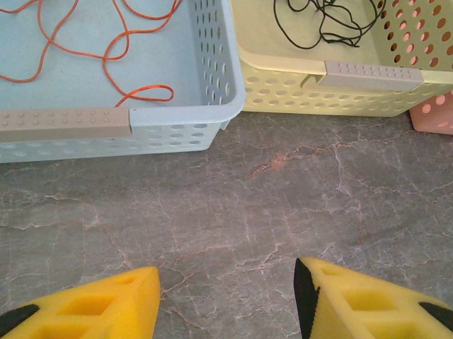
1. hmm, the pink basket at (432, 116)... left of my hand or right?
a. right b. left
a
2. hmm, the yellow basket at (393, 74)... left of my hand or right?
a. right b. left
a
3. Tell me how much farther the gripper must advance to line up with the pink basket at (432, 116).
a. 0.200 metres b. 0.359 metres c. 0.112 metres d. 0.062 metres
a
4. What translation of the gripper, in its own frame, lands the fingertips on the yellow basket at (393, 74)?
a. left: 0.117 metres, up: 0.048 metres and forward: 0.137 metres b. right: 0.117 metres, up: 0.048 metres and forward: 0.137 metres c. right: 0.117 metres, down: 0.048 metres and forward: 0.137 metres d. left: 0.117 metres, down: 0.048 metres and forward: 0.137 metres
b
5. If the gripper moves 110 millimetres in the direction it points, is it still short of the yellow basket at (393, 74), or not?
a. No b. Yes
b
